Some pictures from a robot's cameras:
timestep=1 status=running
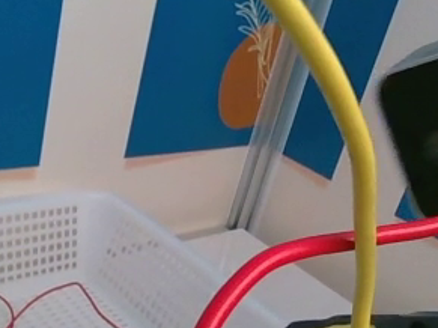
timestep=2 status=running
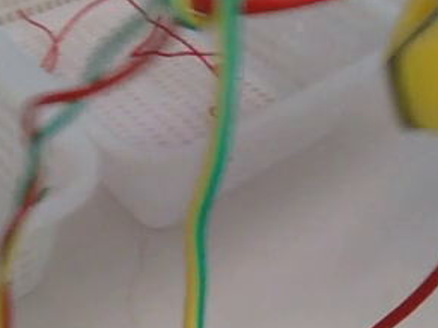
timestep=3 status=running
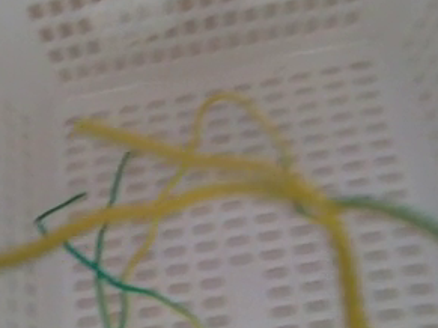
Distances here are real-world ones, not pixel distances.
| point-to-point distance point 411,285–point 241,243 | 0.08 m |
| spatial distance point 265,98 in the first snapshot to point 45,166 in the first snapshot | 0.38 m |
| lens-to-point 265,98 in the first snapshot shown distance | 0.92 m |
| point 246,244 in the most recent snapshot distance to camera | 0.29 m |
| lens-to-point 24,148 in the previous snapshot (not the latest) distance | 0.34 m |
